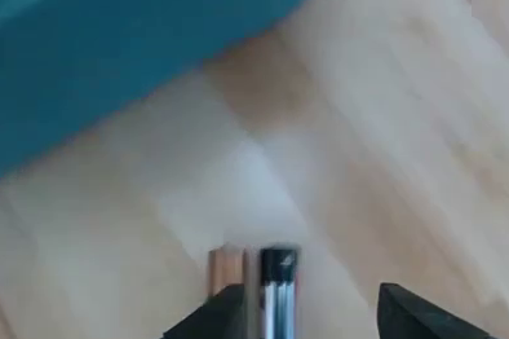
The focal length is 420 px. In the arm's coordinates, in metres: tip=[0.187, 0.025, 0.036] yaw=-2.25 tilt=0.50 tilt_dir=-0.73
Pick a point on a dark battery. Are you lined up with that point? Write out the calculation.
Dark battery: at (278, 321)
Spot straight below the gripper: (293, 301)
Offset right in the picture ≈ -0.005 m
Offset up in the picture ≈ -0.007 m
Picture right, in the arm's axes = (cos(yaw), sin(yaw)) = (cos(-2.25), sin(-2.25)) = (-0.628, -0.778)
Picture up, in the arm's axes = (-sin(yaw), cos(yaw)) = (0.778, -0.628)
Move = offset right × picture right + offset up × picture up = -0.005 × (-0.628, -0.778) + (-0.007) × (0.778, -0.628) = (-0.002, 0.008) m
Target = tip + move = (0.187, 0.025) + (-0.002, 0.008) = (0.185, 0.033) m
Length of the move = √((-0.002)² + 0.008²) = 0.008 m
Lined up (within 0.02 m)? 0.008 < 0.02, so yes
